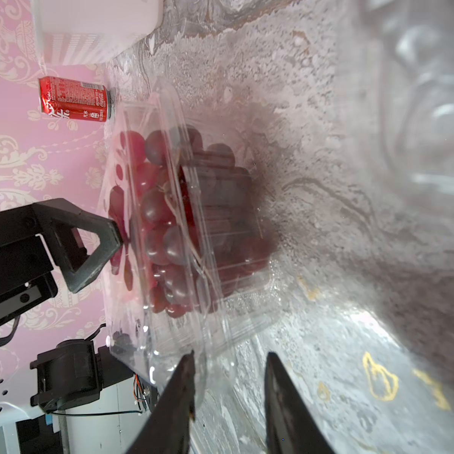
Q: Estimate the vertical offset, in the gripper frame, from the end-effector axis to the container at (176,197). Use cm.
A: up by 4.2 centimetres
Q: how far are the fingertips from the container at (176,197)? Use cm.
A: 7.3 centimetres
